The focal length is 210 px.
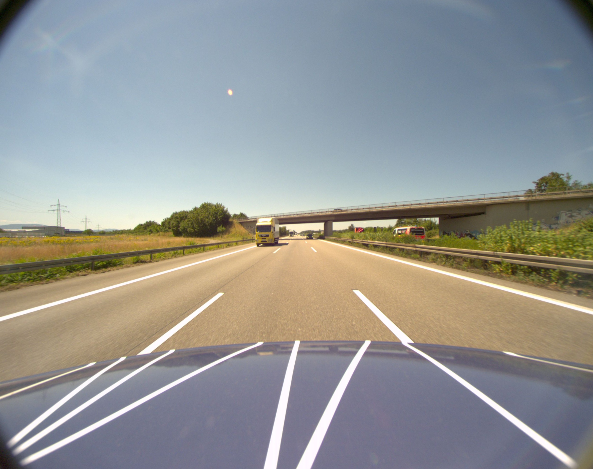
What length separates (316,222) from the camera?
2436 inches

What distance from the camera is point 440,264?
9163 mm

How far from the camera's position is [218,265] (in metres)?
11.6

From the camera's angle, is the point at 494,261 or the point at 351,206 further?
the point at 351,206

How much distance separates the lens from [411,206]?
37238 mm

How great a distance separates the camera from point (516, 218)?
29.3 metres

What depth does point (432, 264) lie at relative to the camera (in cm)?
977

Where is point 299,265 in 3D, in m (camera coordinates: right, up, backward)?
(0.10, -1.49, -11.01)

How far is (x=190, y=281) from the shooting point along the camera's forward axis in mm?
7799

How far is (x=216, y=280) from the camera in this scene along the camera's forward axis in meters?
7.86

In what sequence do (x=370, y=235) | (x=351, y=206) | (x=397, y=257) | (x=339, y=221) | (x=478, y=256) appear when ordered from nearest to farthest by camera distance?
(x=478, y=256), (x=397, y=257), (x=370, y=235), (x=351, y=206), (x=339, y=221)

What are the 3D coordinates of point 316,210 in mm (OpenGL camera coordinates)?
(4597, 6507, -51690)

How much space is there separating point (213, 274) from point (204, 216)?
203 ft

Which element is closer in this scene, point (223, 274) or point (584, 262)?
point (584, 262)

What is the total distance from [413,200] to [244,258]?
34.3m

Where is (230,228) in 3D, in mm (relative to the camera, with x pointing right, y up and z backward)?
(-22176, 2736, -68579)

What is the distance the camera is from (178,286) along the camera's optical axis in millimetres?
7042

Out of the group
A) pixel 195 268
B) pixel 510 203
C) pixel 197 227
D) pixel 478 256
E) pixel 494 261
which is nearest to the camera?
pixel 494 261

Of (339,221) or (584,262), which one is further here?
(339,221)

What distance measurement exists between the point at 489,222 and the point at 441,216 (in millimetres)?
9523

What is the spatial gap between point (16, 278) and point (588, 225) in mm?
44491

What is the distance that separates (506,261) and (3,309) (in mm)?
13970

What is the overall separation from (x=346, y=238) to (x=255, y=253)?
14900 millimetres
